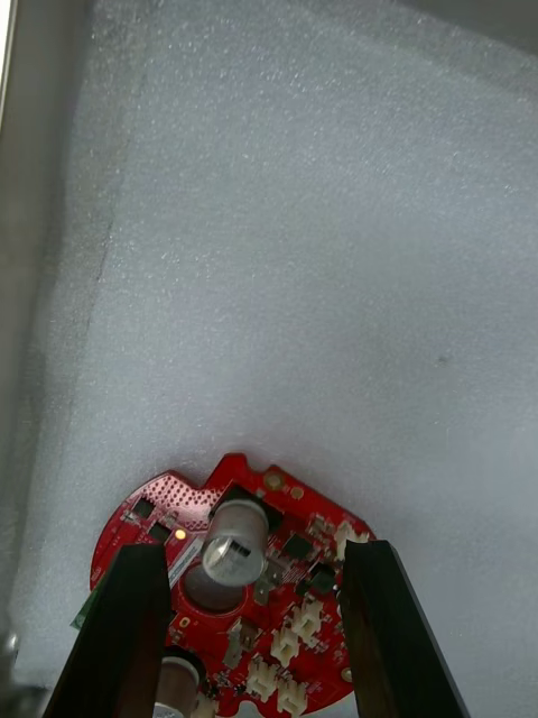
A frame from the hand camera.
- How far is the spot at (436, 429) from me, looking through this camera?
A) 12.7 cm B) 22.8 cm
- A
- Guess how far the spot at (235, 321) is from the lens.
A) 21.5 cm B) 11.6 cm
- B
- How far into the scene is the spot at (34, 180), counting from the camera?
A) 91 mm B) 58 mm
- A
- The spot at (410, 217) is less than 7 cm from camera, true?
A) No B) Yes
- A
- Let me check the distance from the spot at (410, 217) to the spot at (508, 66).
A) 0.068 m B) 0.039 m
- B
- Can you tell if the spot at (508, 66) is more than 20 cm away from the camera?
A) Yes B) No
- B
